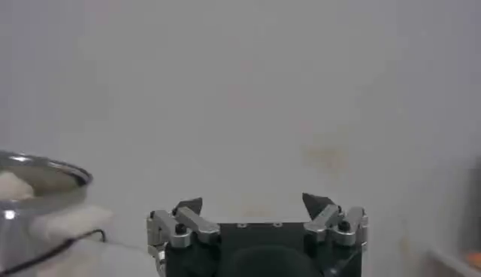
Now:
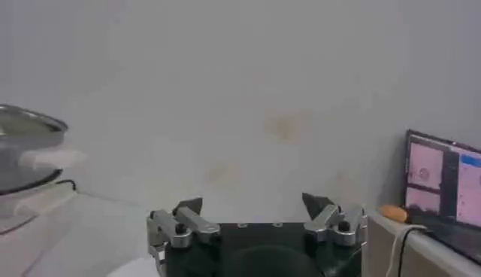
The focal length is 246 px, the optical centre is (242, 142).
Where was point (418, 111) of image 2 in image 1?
out of view
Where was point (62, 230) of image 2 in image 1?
out of view
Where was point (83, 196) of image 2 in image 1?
[112, 247]
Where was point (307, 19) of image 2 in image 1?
[346, 40]
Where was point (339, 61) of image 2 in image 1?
[388, 82]
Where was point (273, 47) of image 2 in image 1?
[310, 73]
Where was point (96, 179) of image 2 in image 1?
[125, 227]
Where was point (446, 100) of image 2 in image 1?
out of view
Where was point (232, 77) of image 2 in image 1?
[267, 109]
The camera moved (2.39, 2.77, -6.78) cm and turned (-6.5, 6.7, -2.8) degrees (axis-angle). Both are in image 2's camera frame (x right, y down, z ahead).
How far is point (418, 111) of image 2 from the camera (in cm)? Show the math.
Same point in image 1: out of view, so can't triangulate
Depth: about 72.7 cm
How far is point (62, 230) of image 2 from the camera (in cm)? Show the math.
Same point in image 1: out of view, so can't triangulate
Depth: about 48.7 cm
